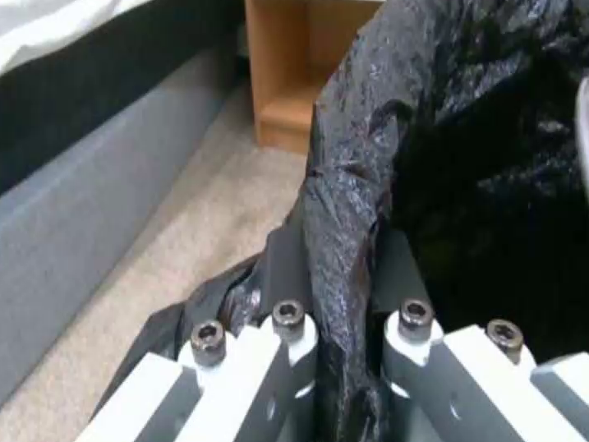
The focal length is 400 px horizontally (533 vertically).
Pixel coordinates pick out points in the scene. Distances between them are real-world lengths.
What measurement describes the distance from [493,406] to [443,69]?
0.310 ft

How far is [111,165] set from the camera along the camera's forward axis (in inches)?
27.08

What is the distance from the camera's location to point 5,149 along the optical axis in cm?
52.0

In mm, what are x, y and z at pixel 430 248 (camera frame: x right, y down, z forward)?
(65, 10, 192)

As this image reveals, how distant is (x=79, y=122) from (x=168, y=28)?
22.7 cm

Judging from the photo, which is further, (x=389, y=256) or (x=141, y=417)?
(x=389, y=256)

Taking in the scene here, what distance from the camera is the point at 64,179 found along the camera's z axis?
60.0cm

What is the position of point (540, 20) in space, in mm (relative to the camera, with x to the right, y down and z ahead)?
(90, -55, 146)

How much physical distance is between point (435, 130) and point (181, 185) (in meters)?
0.798

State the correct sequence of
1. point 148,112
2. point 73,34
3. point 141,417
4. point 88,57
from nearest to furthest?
point 141,417 → point 73,34 → point 88,57 → point 148,112

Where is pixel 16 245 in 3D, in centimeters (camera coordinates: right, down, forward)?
(-37.6, 2.5, 54.3)

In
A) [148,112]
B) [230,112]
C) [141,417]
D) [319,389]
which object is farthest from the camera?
[230,112]

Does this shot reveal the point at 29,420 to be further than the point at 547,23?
Yes

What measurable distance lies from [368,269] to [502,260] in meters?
0.131

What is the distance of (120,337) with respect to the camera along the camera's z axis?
0.620m

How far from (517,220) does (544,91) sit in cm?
4.8

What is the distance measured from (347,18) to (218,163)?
45.7cm

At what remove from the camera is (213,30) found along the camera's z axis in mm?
896

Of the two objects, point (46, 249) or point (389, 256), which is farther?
point (46, 249)

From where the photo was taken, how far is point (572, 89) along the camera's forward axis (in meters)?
0.160

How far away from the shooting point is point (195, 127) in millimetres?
976

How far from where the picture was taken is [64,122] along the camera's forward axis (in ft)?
1.949

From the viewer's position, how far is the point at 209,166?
3.074 ft
